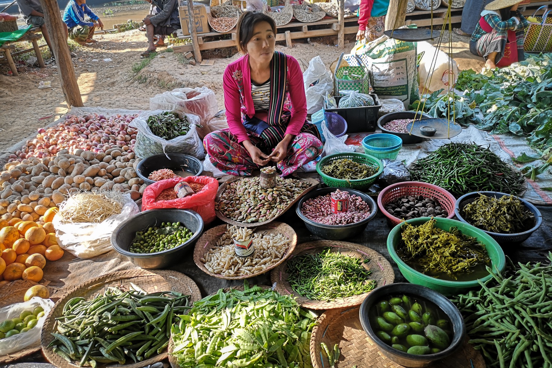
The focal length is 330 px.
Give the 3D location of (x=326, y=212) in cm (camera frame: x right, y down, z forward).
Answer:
(38, 22, 249)

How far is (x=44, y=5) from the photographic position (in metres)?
4.12

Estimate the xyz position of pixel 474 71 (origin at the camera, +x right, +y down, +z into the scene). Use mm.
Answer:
(3423, -1943, 5715)

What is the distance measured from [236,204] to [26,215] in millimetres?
1721

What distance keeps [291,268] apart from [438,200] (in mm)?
1290

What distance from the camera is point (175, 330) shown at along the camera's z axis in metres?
1.68

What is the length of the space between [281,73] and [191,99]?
1.51 metres

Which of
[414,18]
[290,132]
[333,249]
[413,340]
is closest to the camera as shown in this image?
[413,340]

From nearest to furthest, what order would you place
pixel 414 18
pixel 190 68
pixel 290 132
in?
pixel 290 132 → pixel 190 68 → pixel 414 18

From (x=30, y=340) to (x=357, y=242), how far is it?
2.09 m

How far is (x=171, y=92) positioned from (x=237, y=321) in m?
3.30

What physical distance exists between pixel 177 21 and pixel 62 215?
744cm

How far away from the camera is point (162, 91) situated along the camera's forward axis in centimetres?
665

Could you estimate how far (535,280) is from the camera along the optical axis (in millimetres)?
1649

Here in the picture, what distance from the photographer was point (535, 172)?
9.79 feet

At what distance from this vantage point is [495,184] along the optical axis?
2648mm

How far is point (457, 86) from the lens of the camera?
5.23m

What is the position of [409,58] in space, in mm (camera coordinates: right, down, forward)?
(1716, -1604, 4238)

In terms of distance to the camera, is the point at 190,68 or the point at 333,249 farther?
the point at 190,68

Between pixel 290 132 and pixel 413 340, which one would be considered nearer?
pixel 413 340

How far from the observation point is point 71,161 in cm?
326

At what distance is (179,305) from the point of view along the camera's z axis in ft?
6.29

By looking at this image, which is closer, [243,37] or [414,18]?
[243,37]
